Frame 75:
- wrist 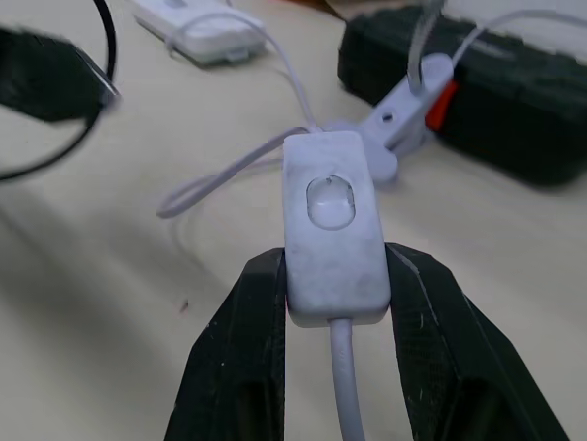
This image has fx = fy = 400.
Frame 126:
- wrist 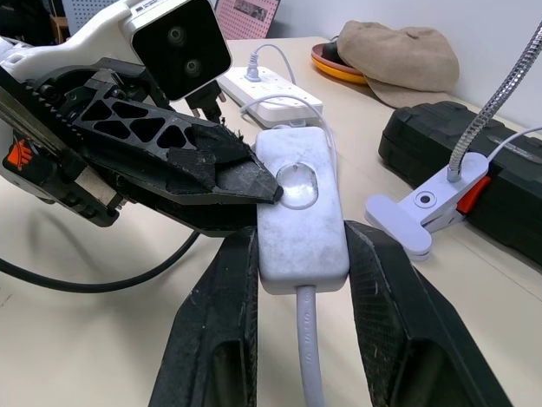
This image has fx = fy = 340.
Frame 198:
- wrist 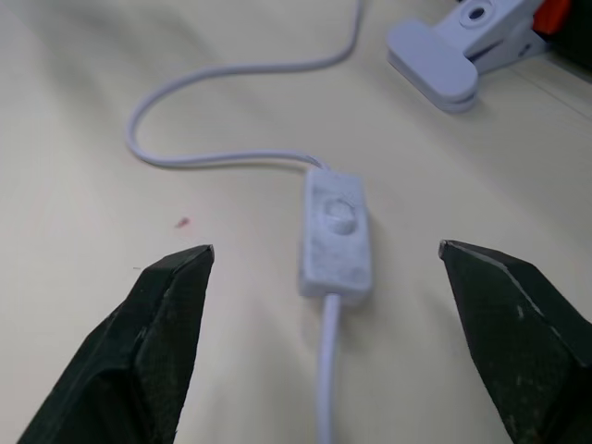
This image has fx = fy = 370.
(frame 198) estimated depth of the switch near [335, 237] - 14.2 cm
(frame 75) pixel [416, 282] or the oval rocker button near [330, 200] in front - Pixel [416, 282]
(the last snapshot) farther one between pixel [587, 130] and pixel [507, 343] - Pixel [587, 130]
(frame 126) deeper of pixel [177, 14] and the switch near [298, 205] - Pixel [177, 14]
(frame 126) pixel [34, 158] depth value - 10.9 cm
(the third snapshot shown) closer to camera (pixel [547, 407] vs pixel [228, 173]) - Pixel [547, 407]
